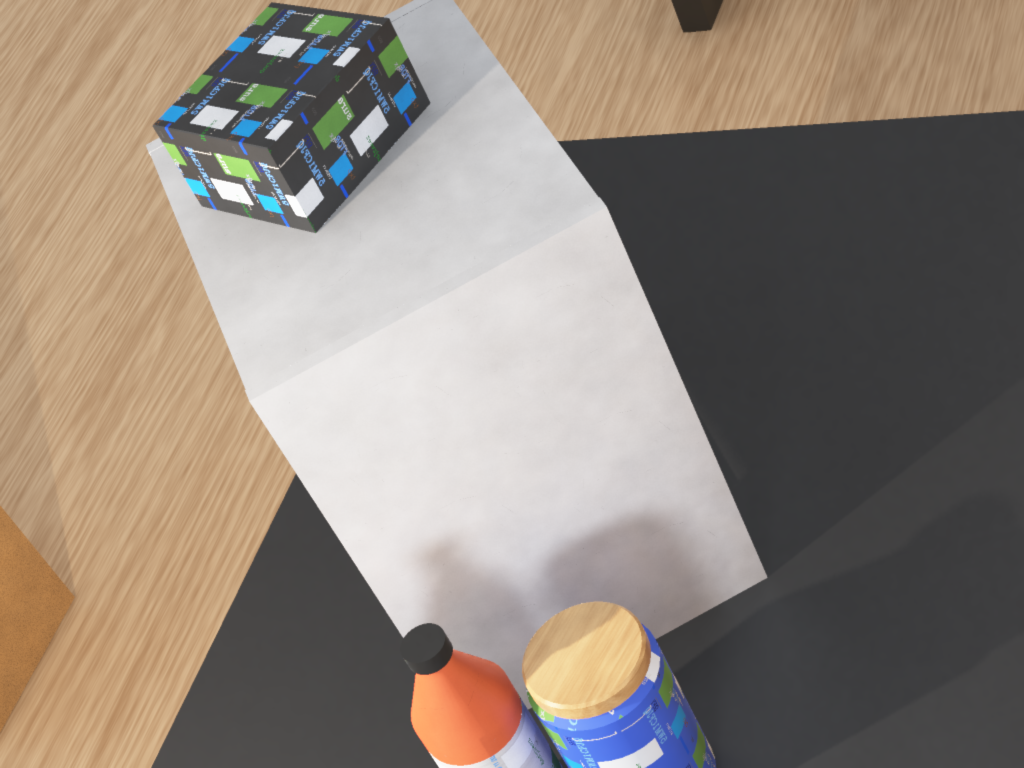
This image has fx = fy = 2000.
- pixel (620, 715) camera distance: 1.24 metres.
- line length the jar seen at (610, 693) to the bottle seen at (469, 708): 0.09 metres.
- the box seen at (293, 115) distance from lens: 1.26 metres.
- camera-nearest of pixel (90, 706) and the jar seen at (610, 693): The jar seen at (610, 693).
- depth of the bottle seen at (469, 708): 1.24 metres.
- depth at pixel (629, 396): 1.30 metres.
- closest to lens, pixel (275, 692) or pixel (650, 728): Pixel (650, 728).
